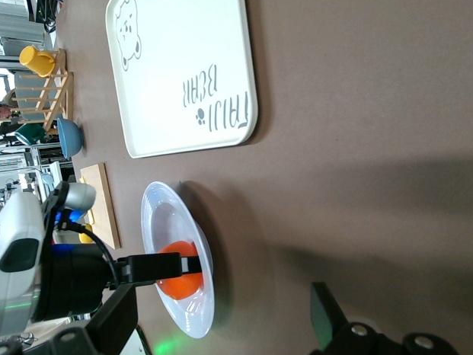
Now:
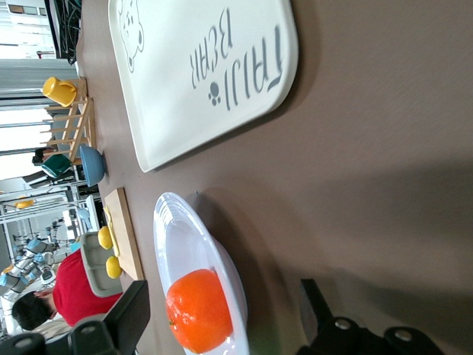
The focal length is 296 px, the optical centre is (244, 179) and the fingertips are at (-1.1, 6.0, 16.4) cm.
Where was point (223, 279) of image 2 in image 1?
[199, 248]
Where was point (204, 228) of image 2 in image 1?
[187, 213]
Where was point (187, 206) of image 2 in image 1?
[175, 194]
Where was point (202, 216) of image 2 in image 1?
[185, 202]
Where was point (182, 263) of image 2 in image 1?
[163, 236]
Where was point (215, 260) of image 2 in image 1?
[194, 235]
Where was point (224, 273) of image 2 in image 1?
[200, 244]
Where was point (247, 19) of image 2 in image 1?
[228, 78]
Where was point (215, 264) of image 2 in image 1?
[194, 238]
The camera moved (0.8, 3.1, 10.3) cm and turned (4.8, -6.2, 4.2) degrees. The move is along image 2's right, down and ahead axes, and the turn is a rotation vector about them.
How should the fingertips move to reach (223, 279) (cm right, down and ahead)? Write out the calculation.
Match in image 1: (199, 248)
Lens distortion: small
With the camera's turn undone = (199, 248) rotated by (-4.8, 6.2, -4.2) degrees = (237, 276)
Shift in x = 237 - 223 = 14 px
Pixels from centre = 237 - 244 = -7 px
Depth = (focal length * move right - pixels from centre * move ahead) / shift = (296 * 0.8 - (-7) * 10.3) / 14 = (236.8 - (-72.1)) / 14 = 308.9 / 14 = 22.1 cm
Right of the camera = (x - centre x) * depth / focal length = (223 - 244) * 22.1 / 296 = -1.6 cm
Down from the camera = (y - centre y) * depth / focal length = (279 - 179) * 22.1 / 296 = 7.5 cm
From the fingertips = (right, down, depth) - fingertips = (-1.6, 7.5, 22.1) - (-1.1, 6.0, 16.4) = (-0.5, 1.5, 5.7) cm
Would the fingertips close on that exact spot? no
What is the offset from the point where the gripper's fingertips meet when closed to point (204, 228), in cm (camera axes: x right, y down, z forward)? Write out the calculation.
Match in image 1: (187, 213)
Lens distortion: small
With the camera's turn undone = (187, 213) rotated by (-4.8, 6.2, -4.2) degrees = (223, 241)
Shift in x = 223 - 204 = 19 px
Pixels from centre = 223 - 244 = -21 px
Depth = (focal length * move right - pixels from centre * move ahead) / shift = (296 * 0.8 - (-21) * 10.3) / 19 = (236.8 - (-216.3)) / 19 = 453.1 / 19 = 23.8 cm
Right of the camera = (x - centre x) * depth / focal length = (204 - 244) * 23.8 / 296 = -3.2 cm
Down from the camera = (y - centre y) * depth / focal length = (228 - 179) * 23.8 / 296 = 3.9 cm
From the fingertips = (right, down, depth) - fingertips = (-3.2, 3.9, 23.8) - (-1.1, 6.0, 16.4) = (-2.1, -2.1, 7.4) cm
Would the fingertips close on that exact spot? no
